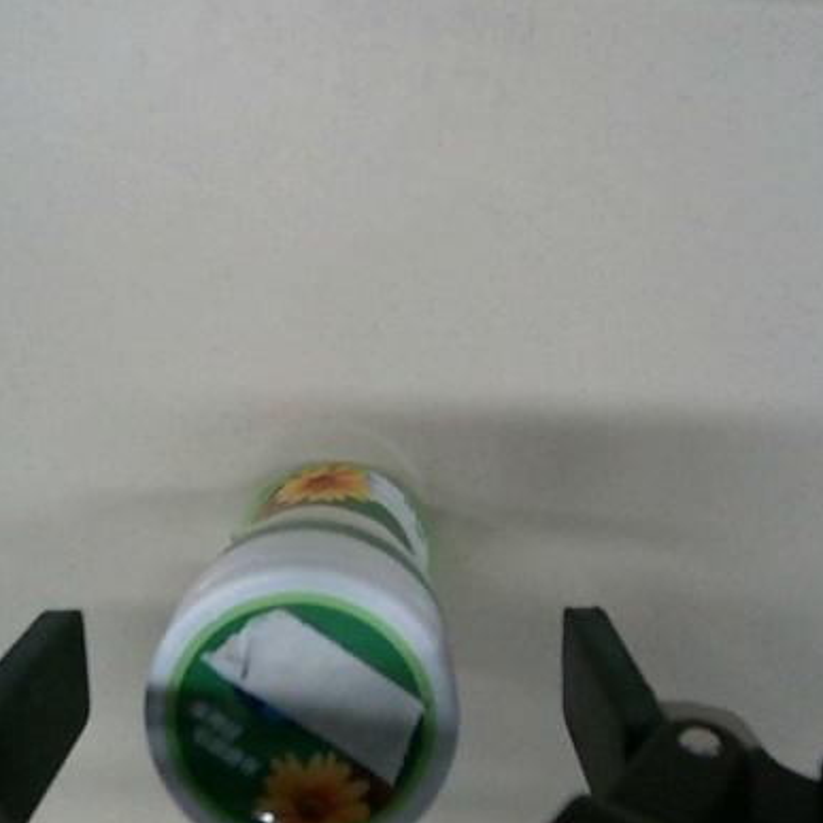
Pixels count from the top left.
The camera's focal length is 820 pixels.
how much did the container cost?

can't tell from a photo

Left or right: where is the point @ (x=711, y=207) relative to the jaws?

Right.

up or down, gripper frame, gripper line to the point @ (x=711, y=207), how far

Up: 7.9 centimetres.

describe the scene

A white container with a green label stands on a plain pale surface, seen from above. Its lid has a yellow flower printed on it and a piece of white paper or tape stuck across it. Dark gripper fingers sit on either side at the bottom of the frame.

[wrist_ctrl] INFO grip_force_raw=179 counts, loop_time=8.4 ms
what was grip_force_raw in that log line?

179 counts

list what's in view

white and green container, dark gripper fingers, pale surface

